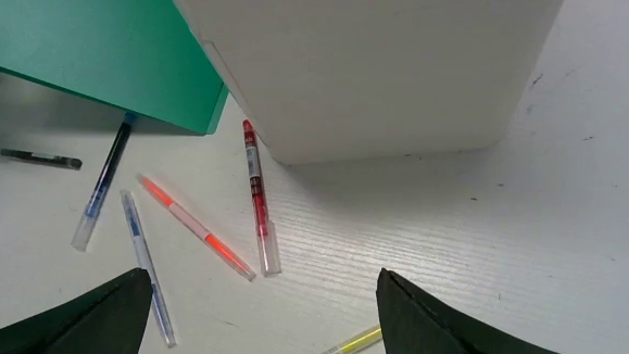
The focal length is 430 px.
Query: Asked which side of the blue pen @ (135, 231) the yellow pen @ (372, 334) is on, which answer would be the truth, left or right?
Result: right
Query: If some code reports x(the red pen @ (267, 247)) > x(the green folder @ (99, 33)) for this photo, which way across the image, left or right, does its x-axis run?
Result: right
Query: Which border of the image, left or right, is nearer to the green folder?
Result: left
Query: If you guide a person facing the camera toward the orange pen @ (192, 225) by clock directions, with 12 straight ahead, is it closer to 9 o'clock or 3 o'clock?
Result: 3 o'clock
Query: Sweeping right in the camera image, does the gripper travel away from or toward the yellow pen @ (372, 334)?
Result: toward
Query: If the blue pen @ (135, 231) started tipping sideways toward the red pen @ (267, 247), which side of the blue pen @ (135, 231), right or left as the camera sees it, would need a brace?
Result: right
